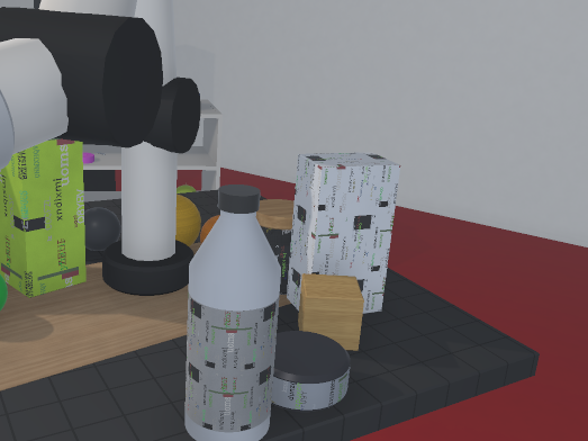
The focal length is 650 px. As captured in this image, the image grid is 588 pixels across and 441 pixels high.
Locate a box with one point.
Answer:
[41,217]

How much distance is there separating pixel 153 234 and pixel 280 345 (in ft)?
0.754

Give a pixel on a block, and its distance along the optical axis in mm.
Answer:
(332, 307), 632 mm

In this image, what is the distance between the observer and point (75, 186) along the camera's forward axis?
2.318ft

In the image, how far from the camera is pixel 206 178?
2.213 m

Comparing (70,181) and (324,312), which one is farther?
(70,181)

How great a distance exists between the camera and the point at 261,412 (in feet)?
1.633

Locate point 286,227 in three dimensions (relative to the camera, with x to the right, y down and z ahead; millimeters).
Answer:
(-9, 8, 729)

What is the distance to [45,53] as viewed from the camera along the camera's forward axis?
1.223 ft

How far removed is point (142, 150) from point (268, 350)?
308 mm

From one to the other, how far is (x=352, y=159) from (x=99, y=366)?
32.8 centimetres

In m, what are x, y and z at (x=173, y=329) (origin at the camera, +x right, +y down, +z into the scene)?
(-0.123, 0.111, 0.661)

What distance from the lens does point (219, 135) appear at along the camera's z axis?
198.7cm

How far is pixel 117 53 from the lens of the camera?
1.247 ft

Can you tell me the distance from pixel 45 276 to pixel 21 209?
0.269 ft

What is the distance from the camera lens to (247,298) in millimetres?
455

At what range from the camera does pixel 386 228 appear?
703 mm
